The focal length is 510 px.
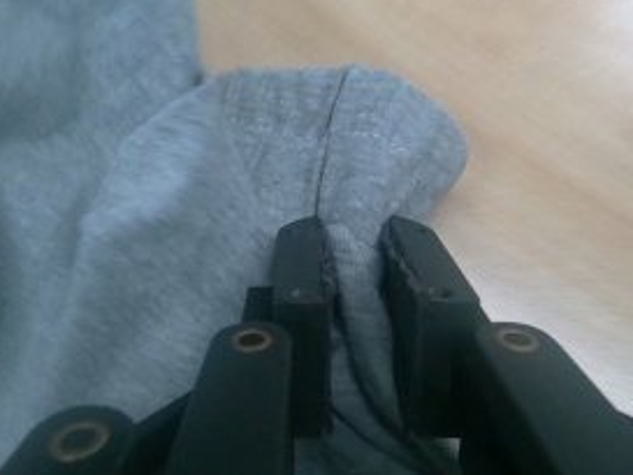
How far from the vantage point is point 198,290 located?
9.7 centimetres

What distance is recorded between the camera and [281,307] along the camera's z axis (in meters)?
0.074

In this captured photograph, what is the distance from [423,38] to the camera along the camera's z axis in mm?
148

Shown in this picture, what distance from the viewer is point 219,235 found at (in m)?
0.099

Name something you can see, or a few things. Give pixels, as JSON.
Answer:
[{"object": "garment", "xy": [339, 149]}]

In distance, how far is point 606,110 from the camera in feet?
0.463

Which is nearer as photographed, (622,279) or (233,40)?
(622,279)

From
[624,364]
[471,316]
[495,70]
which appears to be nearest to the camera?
[471,316]

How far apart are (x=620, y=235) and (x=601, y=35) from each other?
0.206ft

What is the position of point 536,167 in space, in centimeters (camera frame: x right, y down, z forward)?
(5.9, -1.9, 13.5)

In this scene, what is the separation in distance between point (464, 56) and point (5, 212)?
0.128 m

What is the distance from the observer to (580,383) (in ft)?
0.202

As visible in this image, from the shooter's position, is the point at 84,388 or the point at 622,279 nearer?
the point at 84,388

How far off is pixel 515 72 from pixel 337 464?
0.117 meters

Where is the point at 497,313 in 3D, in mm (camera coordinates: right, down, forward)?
(44, 18, 123)

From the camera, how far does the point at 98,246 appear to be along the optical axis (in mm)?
95

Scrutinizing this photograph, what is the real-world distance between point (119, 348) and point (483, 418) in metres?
0.066

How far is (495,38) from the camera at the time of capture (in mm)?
148
